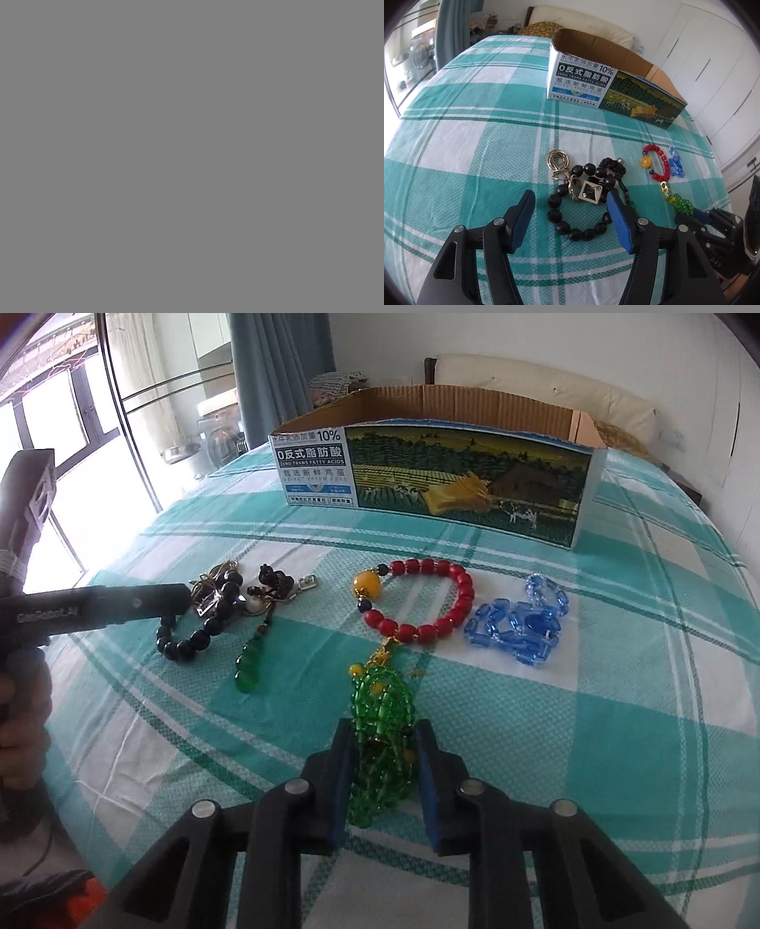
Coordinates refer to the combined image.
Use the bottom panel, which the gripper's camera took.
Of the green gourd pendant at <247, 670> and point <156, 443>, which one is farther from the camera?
point <156, 443>
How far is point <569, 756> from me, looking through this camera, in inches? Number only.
4.2
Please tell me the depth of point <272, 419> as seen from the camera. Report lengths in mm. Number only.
1445
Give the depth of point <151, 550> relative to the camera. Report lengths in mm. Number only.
294
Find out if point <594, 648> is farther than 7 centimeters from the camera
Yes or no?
Yes.
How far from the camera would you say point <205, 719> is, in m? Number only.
0.140
